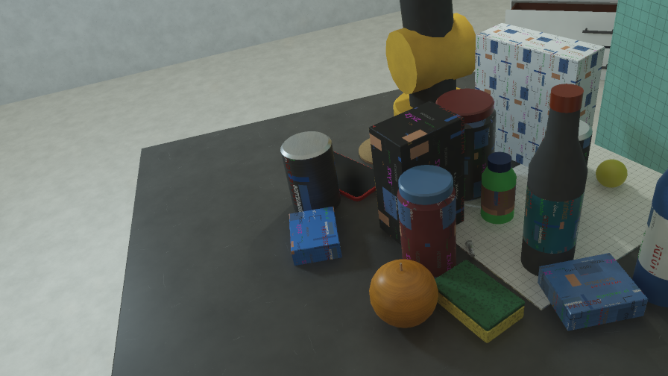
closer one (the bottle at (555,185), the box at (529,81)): the bottle
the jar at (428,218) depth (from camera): 0.601 metres
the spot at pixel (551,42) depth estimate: 0.739 metres
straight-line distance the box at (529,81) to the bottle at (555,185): 0.242 metres
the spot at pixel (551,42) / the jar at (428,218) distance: 0.332 metres
